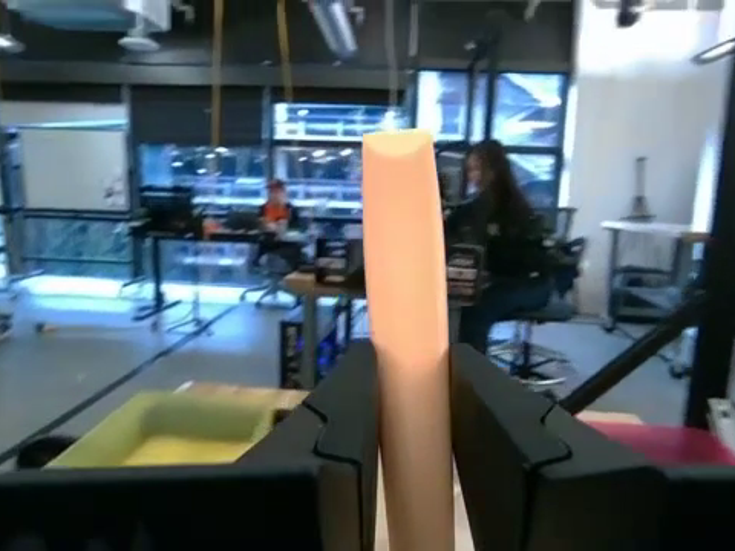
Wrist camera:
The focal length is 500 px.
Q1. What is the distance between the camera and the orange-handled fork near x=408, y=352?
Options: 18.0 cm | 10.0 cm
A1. 10.0 cm

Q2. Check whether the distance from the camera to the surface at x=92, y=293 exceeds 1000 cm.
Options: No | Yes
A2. No

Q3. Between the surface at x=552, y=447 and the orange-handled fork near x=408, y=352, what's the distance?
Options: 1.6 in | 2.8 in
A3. 1.6 in

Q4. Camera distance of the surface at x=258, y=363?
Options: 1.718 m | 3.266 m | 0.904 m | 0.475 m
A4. 3.266 m

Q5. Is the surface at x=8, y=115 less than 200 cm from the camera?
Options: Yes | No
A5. No

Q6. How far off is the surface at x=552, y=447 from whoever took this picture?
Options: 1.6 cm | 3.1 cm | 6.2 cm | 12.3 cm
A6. 6.2 cm

